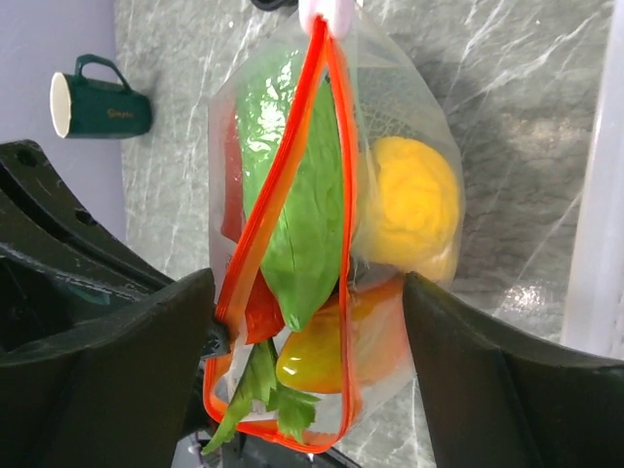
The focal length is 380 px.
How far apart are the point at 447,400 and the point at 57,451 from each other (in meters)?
0.083

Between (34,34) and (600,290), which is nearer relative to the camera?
(600,290)

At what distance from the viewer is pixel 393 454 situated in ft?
1.116

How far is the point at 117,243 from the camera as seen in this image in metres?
0.163

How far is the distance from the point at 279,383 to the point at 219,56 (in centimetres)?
38.7

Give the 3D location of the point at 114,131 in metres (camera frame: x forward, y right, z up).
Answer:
(0.534, -0.288, 0.141)

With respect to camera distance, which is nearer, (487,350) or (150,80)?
(487,350)

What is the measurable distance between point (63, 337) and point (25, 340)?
90mm

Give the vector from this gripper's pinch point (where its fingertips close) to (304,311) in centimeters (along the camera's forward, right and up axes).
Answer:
(1.4, -0.1, -1.5)

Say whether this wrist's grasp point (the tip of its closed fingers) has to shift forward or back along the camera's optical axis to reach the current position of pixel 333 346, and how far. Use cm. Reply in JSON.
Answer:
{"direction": "forward", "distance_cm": 2.4}

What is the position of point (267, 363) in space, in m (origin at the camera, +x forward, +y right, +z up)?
(0.193, -0.026, -0.066)

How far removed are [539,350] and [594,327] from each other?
0.649ft

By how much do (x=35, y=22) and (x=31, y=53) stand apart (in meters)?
0.046

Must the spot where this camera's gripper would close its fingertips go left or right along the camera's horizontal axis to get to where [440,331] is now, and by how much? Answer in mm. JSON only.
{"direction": "right", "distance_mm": 37}

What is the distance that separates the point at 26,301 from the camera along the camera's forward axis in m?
0.152

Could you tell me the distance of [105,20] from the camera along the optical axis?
2.123 ft

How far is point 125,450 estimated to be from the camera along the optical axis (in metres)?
0.084

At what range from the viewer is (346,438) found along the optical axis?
0.379m

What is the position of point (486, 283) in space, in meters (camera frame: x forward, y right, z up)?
(0.267, 0.117, -0.036)

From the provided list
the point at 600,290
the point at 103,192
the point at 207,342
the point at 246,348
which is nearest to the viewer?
the point at 207,342

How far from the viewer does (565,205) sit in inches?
9.02

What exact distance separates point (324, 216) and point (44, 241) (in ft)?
0.349

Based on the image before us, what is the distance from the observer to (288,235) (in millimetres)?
160

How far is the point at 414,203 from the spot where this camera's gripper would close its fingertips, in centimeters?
5.7

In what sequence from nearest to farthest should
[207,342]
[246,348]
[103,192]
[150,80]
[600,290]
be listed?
[207,342], [246,348], [600,290], [150,80], [103,192]

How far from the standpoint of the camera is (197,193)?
508 millimetres

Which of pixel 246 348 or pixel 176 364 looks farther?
pixel 246 348
